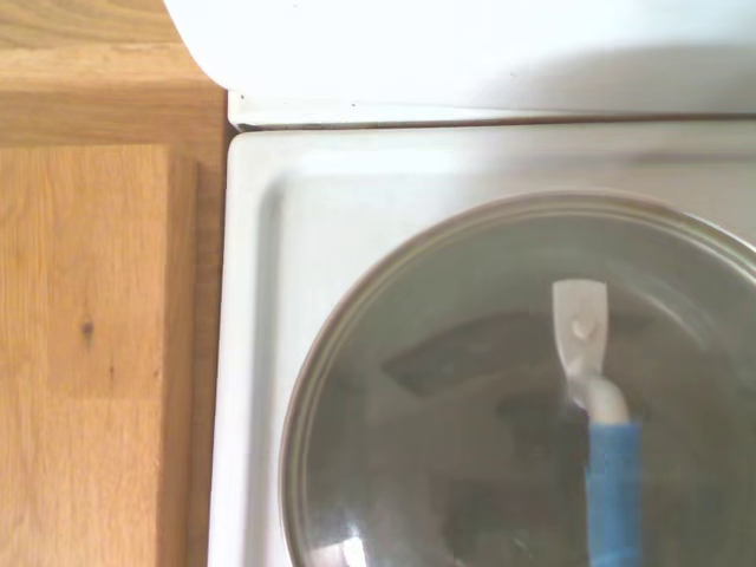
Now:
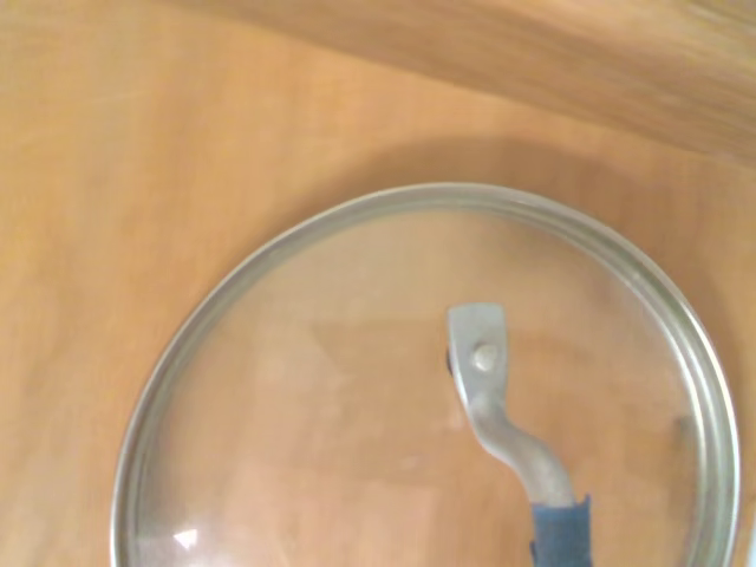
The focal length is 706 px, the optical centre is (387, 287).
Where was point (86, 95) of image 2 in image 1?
out of view
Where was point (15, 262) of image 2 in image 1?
out of view
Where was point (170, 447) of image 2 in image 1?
out of view
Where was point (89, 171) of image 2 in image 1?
out of view
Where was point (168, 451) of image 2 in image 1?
out of view
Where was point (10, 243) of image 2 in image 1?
out of view
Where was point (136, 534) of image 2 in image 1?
out of view
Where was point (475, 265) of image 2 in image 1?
out of view
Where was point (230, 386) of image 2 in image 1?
out of view
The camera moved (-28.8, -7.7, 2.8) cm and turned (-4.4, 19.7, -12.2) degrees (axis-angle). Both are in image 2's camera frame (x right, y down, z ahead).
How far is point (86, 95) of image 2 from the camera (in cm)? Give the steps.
In image 1: out of view, so can't triangulate
Depth by eye ≈ 18.4 cm
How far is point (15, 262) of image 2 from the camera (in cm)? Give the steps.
In image 1: out of view, so can't triangulate
Depth by eye ≈ 18.2 cm
